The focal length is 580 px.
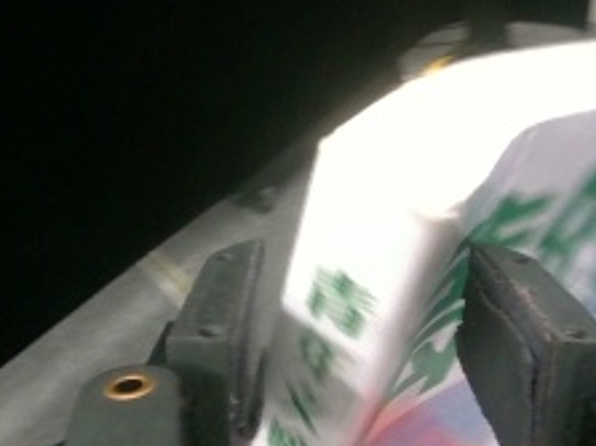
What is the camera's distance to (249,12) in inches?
46.32

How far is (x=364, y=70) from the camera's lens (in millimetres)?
1493

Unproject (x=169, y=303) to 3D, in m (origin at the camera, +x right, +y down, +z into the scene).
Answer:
(-0.286, 0.181, 1.304)

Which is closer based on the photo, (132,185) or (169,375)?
(169,375)

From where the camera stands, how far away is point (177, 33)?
1.091 metres

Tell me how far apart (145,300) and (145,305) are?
0.046ft

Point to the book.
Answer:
(378, 276)

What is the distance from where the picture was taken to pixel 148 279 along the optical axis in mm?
1369

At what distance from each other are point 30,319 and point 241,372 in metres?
1.233

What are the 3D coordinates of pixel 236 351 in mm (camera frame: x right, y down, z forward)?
(-8, 17, 74)

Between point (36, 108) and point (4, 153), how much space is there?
0.092 metres

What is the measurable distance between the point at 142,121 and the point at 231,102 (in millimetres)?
211

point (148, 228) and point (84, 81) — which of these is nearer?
point (84, 81)

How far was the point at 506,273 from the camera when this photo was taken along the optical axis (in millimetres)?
87

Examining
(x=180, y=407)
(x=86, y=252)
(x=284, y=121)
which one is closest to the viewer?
(x=180, y=407)

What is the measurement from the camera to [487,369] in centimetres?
8.9

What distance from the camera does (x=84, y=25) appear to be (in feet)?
3.197

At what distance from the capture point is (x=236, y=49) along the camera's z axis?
119.7 centimetres
